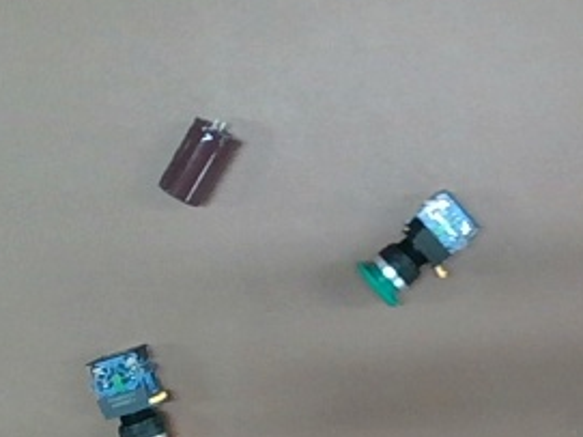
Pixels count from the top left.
[request] Between the spot at pixel (285, 257) and the spot at pixel (439, 332), what's the distance (meters)?
[reply] 0.116 metres
[request] Range to the spot at pixel (119, 61) (meters)?
[reply] 0.570 metres
[request] The spot at pixel (285, 257) closer than 0.8 metres to the lens? (Y/N)
[reply] Y
[request] How far does the spot at pixel (84, 188) lie from the point of view of this shot (meters)?
[reply] 0.579 metres
[request] Depth reading at the spot at pixel (181, 293) (meters)?
[reply] 0.576 metres
